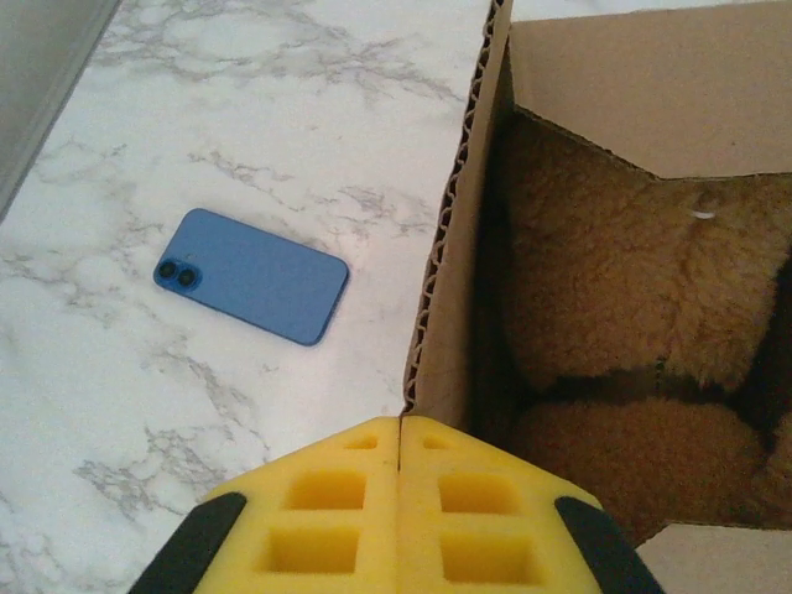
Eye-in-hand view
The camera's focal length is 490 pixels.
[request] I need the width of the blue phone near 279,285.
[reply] 7.2 cm
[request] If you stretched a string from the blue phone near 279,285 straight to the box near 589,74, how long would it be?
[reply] 26.6 cm
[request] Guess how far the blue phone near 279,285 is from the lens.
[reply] 36.8 cm
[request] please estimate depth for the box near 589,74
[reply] 16.0 cm
